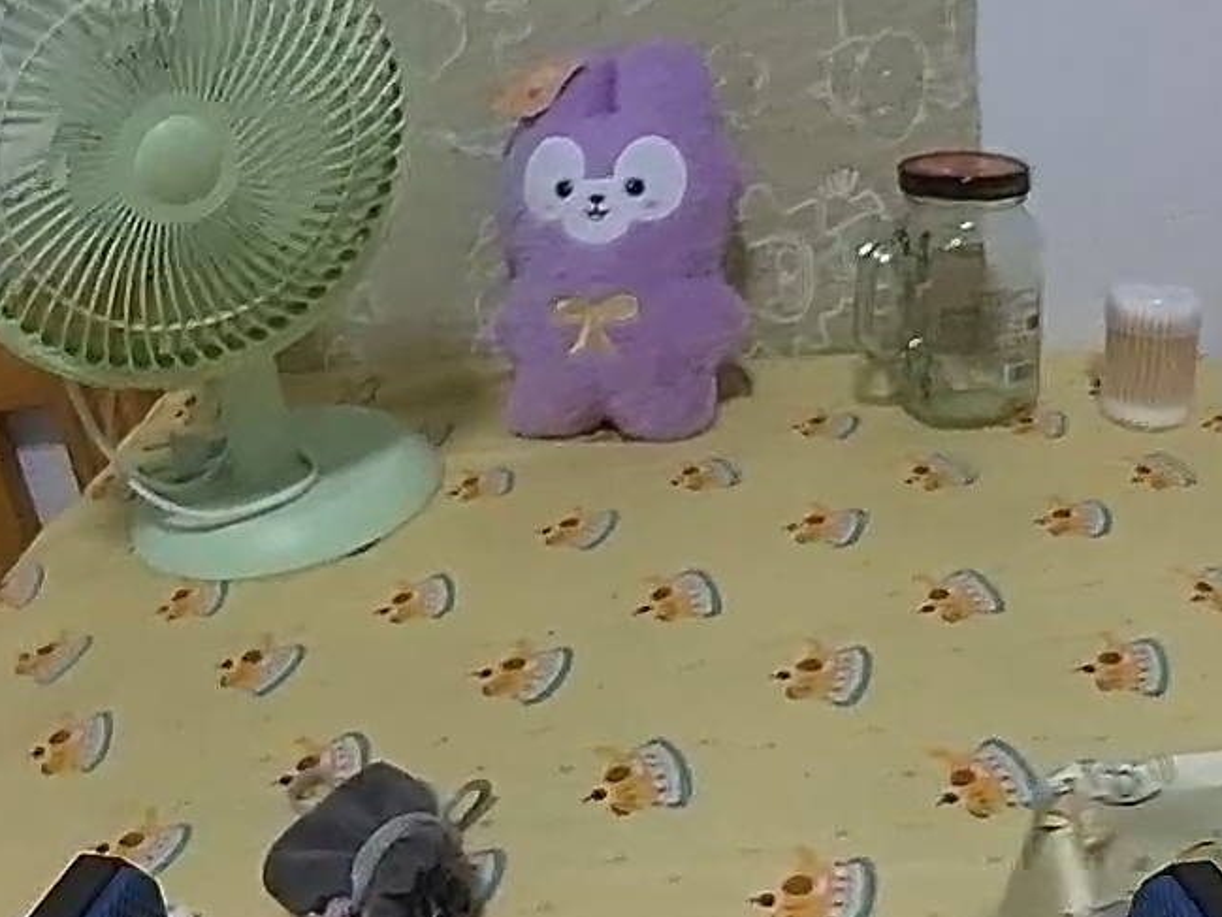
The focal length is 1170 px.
Check which of the purple plush seen at (614,215) and the green desk fan seen at (164,106) is farther from the camera. Reply in plain English. My answer is the purple plush.
Measure the green desk fan seen at (164,106) to the purple plush seen at (614,215), straight line. Reply in plain English. About 26.1 cm.
I'm curious how wide the purple plush seen at (614,215) is. Reply in plain English. Probably around 12.3 cm.
